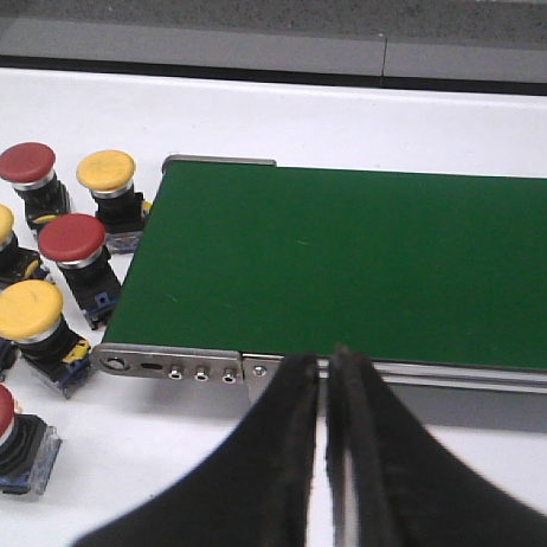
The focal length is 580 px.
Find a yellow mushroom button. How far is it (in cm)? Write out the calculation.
Location: (105, 171)
Edge pixels: (77, 171), (134, 171)
Size in pixels = 134 - 77 = 57 px
True size ≈ 3.7 cm
Depth = focal length × true size / size in pixels = 580 × 3.7 / 57 = 37.6 cm
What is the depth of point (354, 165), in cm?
50.4
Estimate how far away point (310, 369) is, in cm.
11.0
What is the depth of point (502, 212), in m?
0.373
